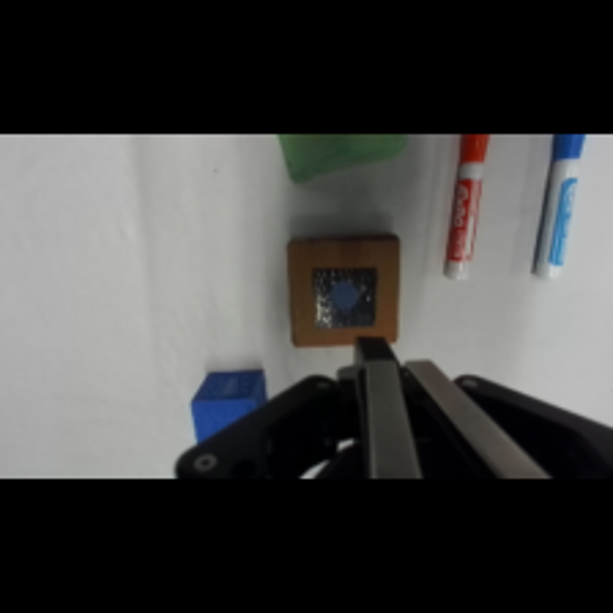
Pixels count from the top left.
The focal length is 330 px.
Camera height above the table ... 0.305 m
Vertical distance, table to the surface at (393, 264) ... 0.034 m
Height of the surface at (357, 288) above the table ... 0.035 m
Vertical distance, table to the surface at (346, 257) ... 0.035 m
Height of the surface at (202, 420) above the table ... 0.058 m
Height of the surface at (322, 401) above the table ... 0.211 m
